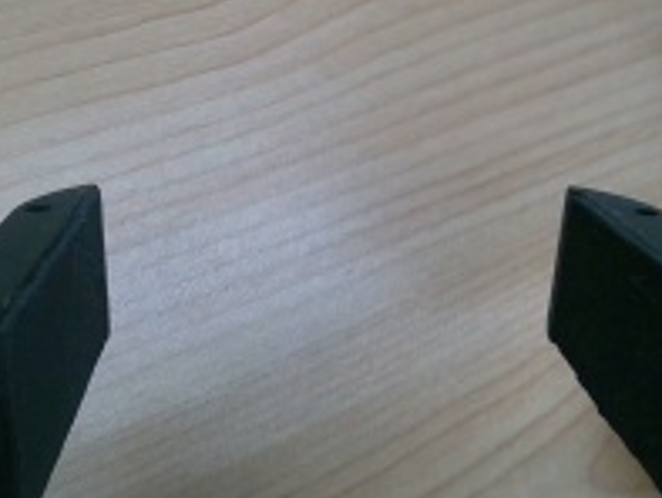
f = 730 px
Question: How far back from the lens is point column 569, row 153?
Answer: Roughly 6.6 inches from the viewpoint.

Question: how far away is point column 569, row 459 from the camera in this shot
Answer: 5.4 inches from the camera.

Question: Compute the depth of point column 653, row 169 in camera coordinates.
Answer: About 6.7 inches.

